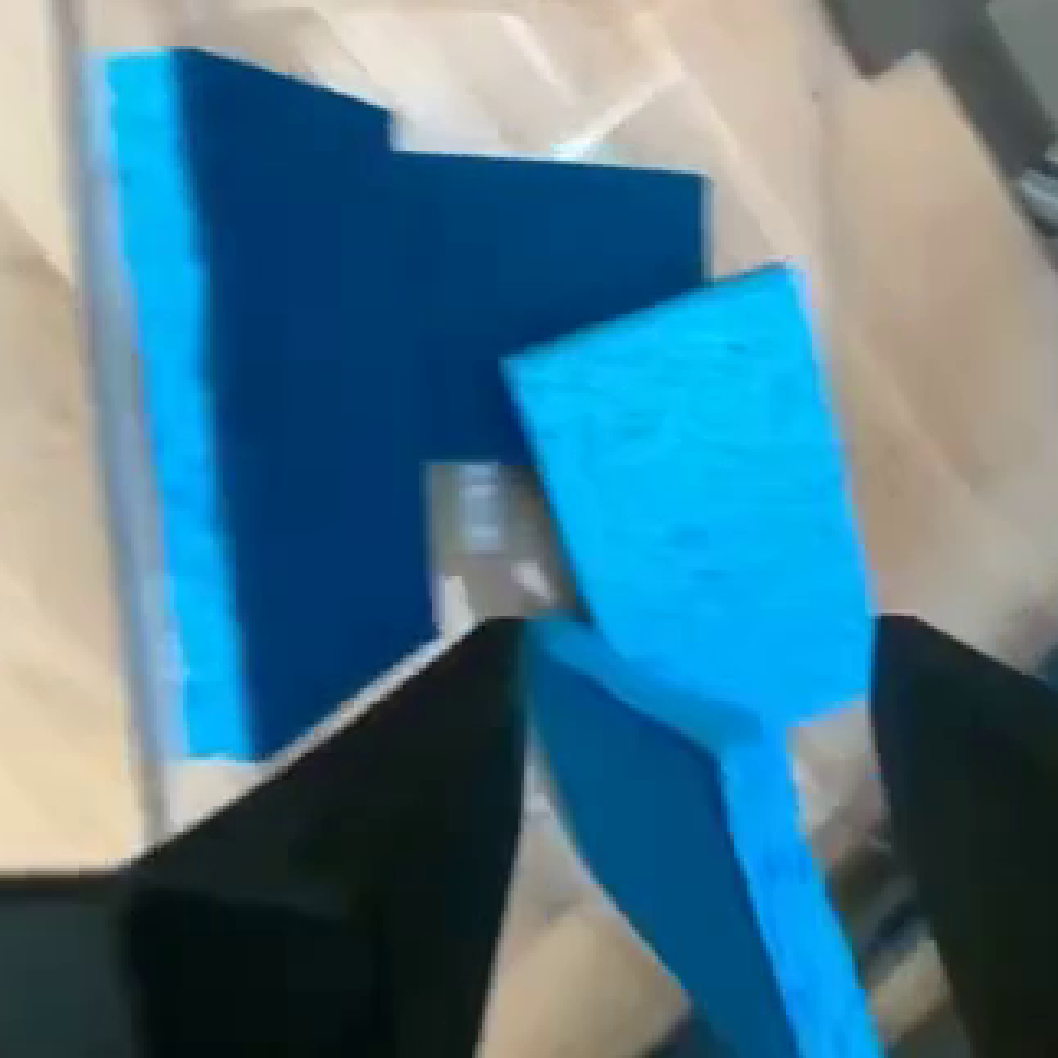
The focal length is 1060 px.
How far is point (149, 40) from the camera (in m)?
0.21
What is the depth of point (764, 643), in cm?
20.6
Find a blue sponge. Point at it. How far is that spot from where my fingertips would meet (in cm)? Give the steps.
Where the fingertips would meet: pixel (709, 674), depth ≈ 11.0 cm
Blue sponge: pixel (673, 401), depth ≈ 20.7 cm
Forward = object depth - fingertip depth = 20.7 - 11.0 = 9.7 cm
Right of the fingertips ≈ 0.2 cm
Down from the fingertips ≈ -3.6 cm
Straight-line distance = √(forward² + right² + down²) = √(9.7² + 0.2² + (-3.6)²) = 10.3 cm
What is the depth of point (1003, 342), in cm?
28.0
